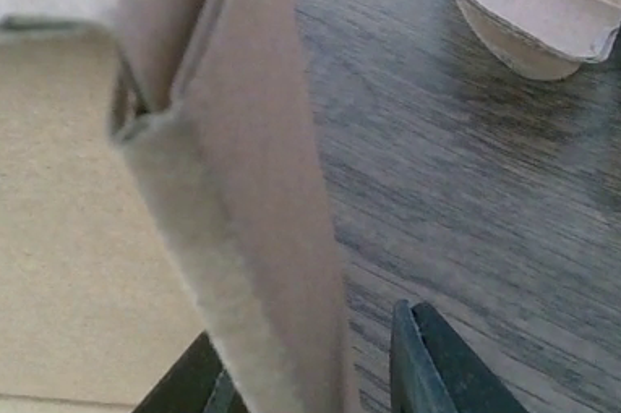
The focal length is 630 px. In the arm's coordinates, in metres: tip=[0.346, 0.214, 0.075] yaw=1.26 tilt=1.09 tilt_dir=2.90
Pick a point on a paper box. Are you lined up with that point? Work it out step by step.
Paper box: at (0, 298)
Going straight down, the gripper lands at: (326, 341)
Offset right in the image ≈ -0.067 m
Offset up in the image ≈ 0.014 m
Image right, in the arm's axes = (cos(yaw), sin(yaw)) = (cos(1.26), sin(1.26)) = (0.306, 0.952)
Image up, in the arm's axes = (-sin(yaw), cos(yaw)) = (-0.952, 0.306)
Move = offset right · image right + offset up · image up = -0.067 · (0.306, 0.952) + 0.014 · (-0.952, 0.306) = (-0.034, -0.060) m
Target = tip + move = (0.346, 0.214) + (-0.034, -0.060) = (0.312, 0.154) m
Length of the move = √((-0.034)² + (-0.060)²) = 0.069 m
Lined up (within 0.02 m)? 0.069 ≥ 0.02, so no
